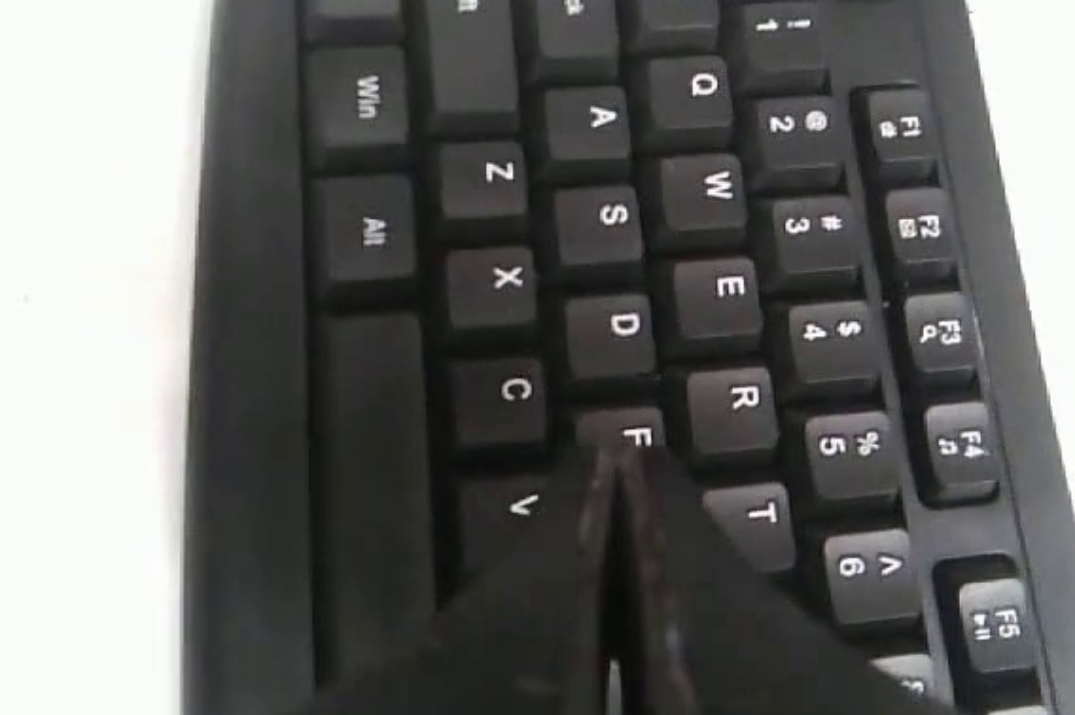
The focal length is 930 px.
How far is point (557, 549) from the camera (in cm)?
8.9
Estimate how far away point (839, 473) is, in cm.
15.3
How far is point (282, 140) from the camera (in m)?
0.161
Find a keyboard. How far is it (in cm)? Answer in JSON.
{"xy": [570, 171], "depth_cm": 16.2}
